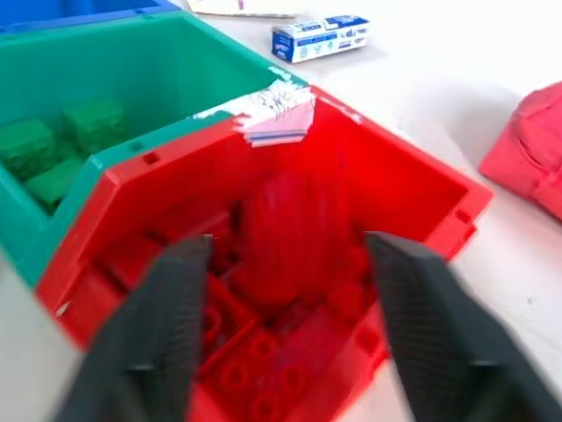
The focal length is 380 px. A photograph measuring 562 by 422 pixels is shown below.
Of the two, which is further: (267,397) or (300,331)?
(300,331)

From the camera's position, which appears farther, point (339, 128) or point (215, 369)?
point (339, 128)

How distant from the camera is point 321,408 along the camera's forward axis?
11.1 cm

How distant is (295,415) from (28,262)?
11.9 cm

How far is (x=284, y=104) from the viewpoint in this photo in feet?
0.688

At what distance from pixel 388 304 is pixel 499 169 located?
30.3cm

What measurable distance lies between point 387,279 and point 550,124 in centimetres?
30.9

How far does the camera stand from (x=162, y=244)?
15.8 centimetres

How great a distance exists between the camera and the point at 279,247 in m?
0.172

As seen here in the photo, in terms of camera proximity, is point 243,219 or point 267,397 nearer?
point 267,397

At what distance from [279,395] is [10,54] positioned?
0.215m

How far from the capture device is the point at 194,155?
0.164 metres

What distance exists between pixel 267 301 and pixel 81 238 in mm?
81

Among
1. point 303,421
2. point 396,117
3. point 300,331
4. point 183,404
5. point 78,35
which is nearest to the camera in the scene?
point 183,404

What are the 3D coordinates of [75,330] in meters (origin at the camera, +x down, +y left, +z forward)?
(0.047, 0.080, 0.143)

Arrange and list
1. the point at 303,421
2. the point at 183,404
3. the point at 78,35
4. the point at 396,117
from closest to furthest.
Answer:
the point at 183,404 < the point at 303,421 < the point at 78,35 < the point at 396,117

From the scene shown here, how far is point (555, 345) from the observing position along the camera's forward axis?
224mm

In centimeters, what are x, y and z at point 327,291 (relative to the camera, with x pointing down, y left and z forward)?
(3.6, -2.1, 17.2)

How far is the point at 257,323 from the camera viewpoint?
0.492 ft

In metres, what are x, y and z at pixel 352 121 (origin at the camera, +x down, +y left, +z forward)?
(-0.052, -0.041, 0.221)

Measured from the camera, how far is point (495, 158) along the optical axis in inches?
13.12

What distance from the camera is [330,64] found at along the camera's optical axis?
456 millimetres

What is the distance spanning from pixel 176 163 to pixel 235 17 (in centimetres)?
42.3
